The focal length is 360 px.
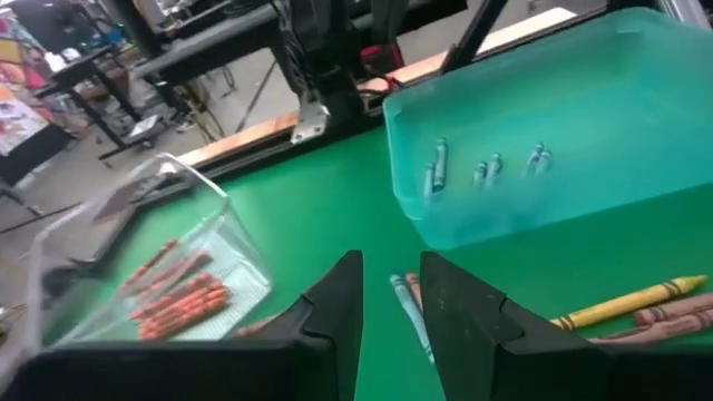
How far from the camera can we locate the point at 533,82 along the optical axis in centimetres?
38.3

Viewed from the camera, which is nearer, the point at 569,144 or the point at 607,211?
the point at 607,211

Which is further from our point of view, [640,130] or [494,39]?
[494,39]

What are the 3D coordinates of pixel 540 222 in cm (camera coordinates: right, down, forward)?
(13.7, 1.4, 27.2)

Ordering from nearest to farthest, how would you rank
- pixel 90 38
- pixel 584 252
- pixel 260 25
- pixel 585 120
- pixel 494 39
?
pixel 584 252
pixel 585 120
pixel 494 39
pixel 260 25
pixel 90 38

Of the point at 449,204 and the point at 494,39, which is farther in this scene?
the point at 494,39

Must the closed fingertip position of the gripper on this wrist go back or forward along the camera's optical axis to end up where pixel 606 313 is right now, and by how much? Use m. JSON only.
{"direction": "forward", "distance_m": 0.096}

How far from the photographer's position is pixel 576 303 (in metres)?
0.223

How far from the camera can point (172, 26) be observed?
0.875 metres

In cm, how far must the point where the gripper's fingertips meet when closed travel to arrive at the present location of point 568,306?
17.1

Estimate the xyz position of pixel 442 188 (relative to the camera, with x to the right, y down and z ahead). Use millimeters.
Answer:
(79, -14, 341)

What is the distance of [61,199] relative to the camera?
3342 mm

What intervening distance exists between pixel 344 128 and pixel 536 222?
294 mm

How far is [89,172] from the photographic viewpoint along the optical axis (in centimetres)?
362.6

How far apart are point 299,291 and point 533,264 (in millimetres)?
191

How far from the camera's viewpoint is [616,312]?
20.5 cm

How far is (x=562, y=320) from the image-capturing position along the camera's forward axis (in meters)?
0.212

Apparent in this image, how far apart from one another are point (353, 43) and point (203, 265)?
0.312 meters

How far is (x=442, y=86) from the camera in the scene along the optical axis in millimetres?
382

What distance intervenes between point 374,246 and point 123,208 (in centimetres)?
45.1

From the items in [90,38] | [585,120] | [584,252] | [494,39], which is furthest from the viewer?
[90,38]

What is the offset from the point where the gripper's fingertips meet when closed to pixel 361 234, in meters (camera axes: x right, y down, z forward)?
(-0.008, 0.010, 0.234)

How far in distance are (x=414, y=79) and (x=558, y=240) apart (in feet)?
1.142

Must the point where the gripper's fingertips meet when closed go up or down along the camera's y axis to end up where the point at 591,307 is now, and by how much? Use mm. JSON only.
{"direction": "down", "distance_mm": 42}

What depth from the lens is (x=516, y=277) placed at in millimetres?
250

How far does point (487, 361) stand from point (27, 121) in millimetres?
5657

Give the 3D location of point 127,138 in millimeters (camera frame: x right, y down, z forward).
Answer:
(-2400, -674, 3697)
